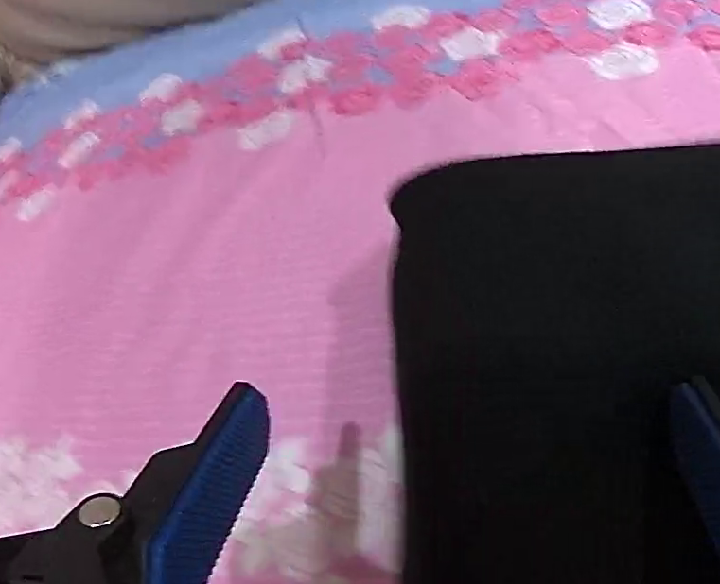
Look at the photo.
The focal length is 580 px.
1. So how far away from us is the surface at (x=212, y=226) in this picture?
0.275 metres.
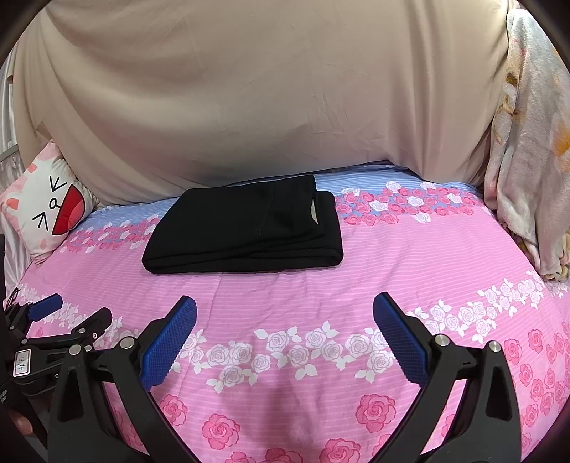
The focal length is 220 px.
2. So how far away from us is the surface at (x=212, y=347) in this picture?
0.205 metres.
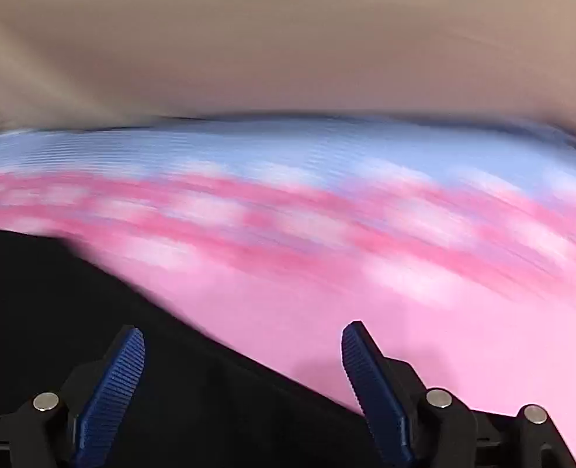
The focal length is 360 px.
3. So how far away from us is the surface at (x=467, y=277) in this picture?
0.227 metres.
